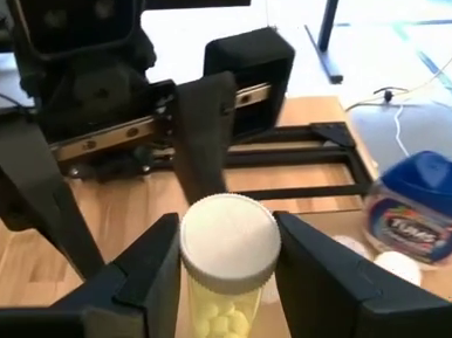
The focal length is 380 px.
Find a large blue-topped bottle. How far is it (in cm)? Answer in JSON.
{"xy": [426, 201], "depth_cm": 25.8}
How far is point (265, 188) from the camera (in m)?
0.569
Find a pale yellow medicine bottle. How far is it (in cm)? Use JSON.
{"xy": [228, 238], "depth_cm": 9.6}
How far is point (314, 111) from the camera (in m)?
0.691
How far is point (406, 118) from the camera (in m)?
2.050
